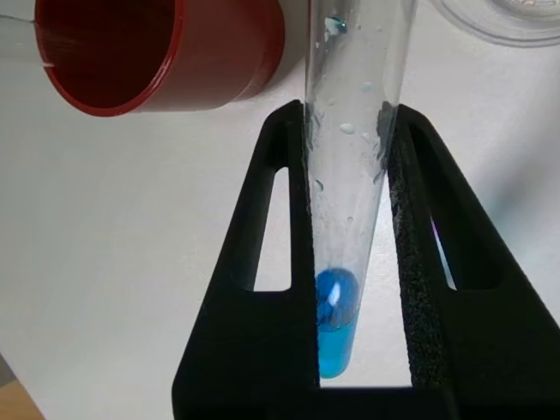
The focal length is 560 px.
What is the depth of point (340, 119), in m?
0.11
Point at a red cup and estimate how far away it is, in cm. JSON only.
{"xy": [213, 44], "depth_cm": 22.7}
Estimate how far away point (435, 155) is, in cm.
11.1
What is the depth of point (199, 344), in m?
0.07
